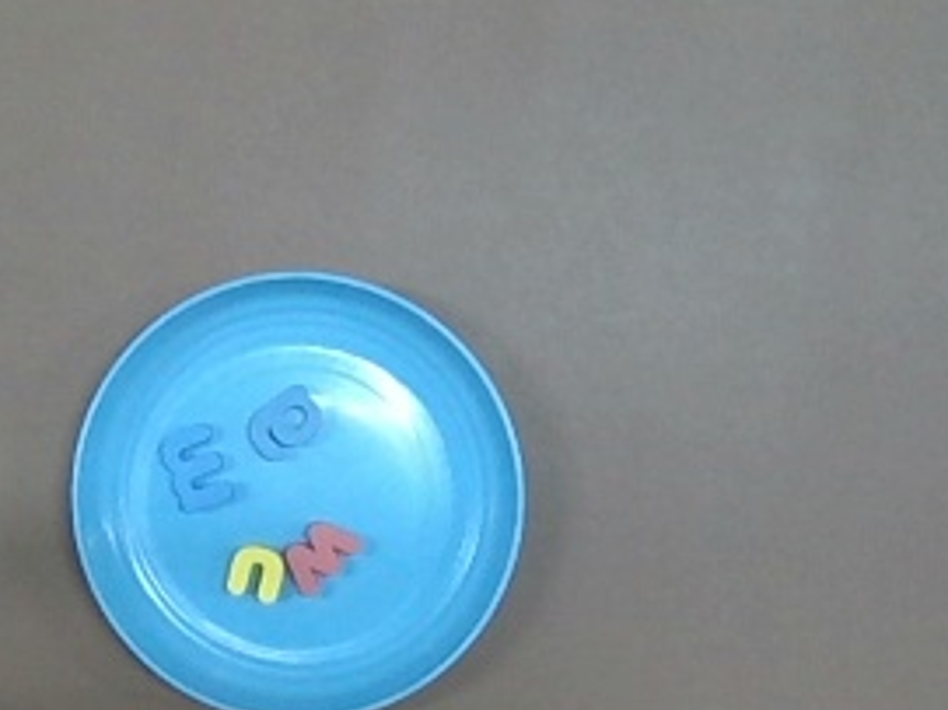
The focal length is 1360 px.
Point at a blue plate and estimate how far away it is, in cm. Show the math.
Position in the image: (295, 463)
Edges: (75, 498), (522, 498)
Apparent size = 522 - 75 = 447 px
Real size ≈ 19.6 cm
Distance = focal length · real size / apparent size = 1360 · 19.6 / 447 = 59.6 cm
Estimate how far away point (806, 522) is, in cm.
61.0
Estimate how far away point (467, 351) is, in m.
0.579
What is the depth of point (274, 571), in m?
0.610
